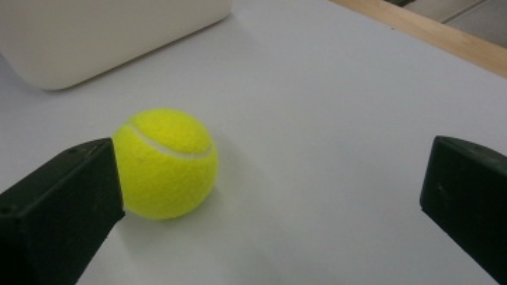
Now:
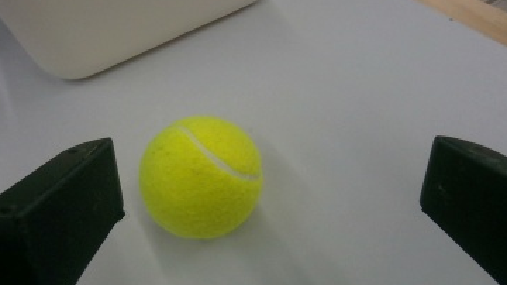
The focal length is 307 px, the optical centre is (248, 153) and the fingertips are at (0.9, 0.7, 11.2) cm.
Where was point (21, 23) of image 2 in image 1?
[7, 35]
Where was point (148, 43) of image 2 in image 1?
[125, 55]
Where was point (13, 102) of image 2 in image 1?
out of view
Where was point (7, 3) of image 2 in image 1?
out of view
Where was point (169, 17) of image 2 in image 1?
[145, 31]
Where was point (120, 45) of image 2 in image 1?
[98, 57]
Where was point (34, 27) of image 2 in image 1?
[19, 39]
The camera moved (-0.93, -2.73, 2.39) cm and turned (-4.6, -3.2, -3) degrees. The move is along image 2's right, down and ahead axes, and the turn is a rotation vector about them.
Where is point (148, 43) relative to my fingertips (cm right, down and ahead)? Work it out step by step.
In image 1: (125, 55)
Lens distortion: small
Corrected for the turn = (125, 55) rotated by (4.6, 3.2, 3) degrees = (147, 23)
Disparity in y = 23 − 43 = -20 px
Pixels from centre = 23 − 153 = -130 px
Depth = (focal length × move down − pixels from centre × move ahead) / disparity = (307 × (-2.73) − (-130) × 2.39) / (-20) = (-838.11 − (-310.7)) / (-20) = -527.41 / (-20) = 26.4 cm
Right of the camera = (x − centre x) × depth / focal length = (148 − 248) × 26.4 / 307 = -8.6 cm
Down from the camera = (y − centre y) × depth / focal length = (43 − 153) × 26.4 / 307 = -9.5 cm
Offset = (right, down, depth) − fingertips = (-8.6, -9.5, 26.4) − (0.9, 0.7, 11.2) = (-9.5, -10.2, 15.2) cm
Between the fingers? no
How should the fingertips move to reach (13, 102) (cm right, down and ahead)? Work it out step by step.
In image 1: out of view, so can't triangulate
Depth ≈ 25.6 cm
Right of the camera ≈ -19.8 cm
Down from the camera ≈ -4.3 cm
Offset = (right, down, depth) − fingertips = (-19.8, -4.3, 25.6) − (0.9, 0.7, 11.2) = (-20.7, -5.0, 14.4) cm
Between the fingers? no
